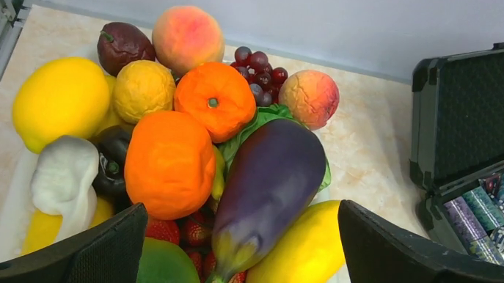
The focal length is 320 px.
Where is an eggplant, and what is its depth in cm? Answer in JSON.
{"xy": [276, 171], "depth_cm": 23.8}
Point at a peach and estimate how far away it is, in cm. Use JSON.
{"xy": [188, 37], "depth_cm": 31.5}
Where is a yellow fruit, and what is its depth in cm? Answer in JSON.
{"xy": [61, 104], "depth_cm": 24.2}
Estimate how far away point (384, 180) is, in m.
0.57
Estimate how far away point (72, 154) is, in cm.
22.9
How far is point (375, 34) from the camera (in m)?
0.62
